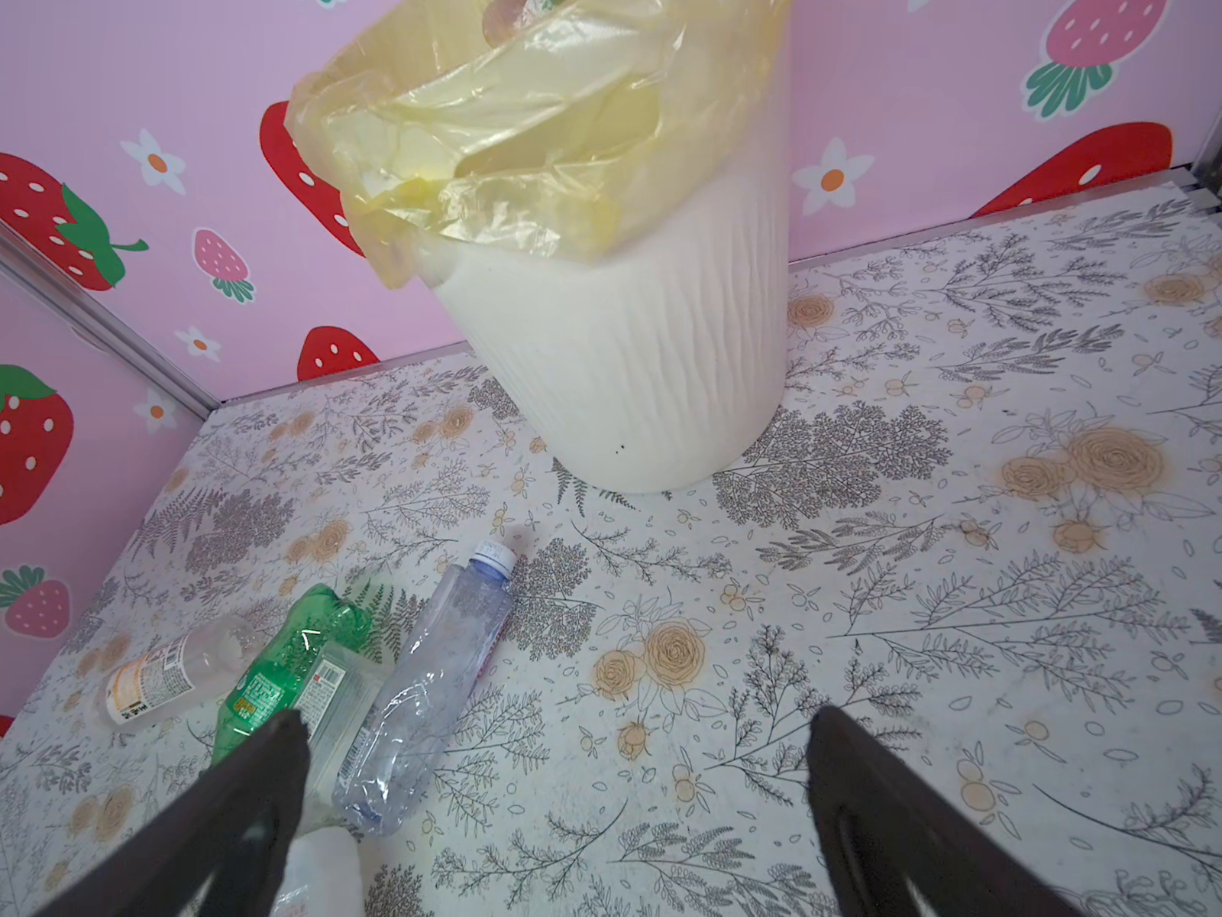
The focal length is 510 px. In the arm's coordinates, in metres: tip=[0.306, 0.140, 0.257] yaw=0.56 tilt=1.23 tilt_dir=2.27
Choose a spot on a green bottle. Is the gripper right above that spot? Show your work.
Green bottle: at (324, 619)
Going straight down, the gripper lands at: (733, 870)
Gap right in the picture ≈ -0.271 m
Gap up in the picture ≈ 0.153 m
Picture right, in the arm's axes = (cos(yaw), sin(yaw)) = (cos(0.56), sin(0.56)) = (0.847, 0.531)
Picture up, in the arm's axes = (-sin(yaw), cos(yaw)) = (-0.531, 0.847)
Move = gap right × picture right + gap up × picture up = -0.271 × (0.847, 0.531) + 0.153 × (-0.531, 0.847) = (-0.311, -0.014) m
Goal = tip + move = (0.306, 0.140) + (-0.311, -0.014) = (-0.005, 0.126) m
Length of the move = √((-0.311)² + (-0.014)²) = 0.311 m
Lined up (within 0.02 m)? 0.311 ≥ 0.02, so no
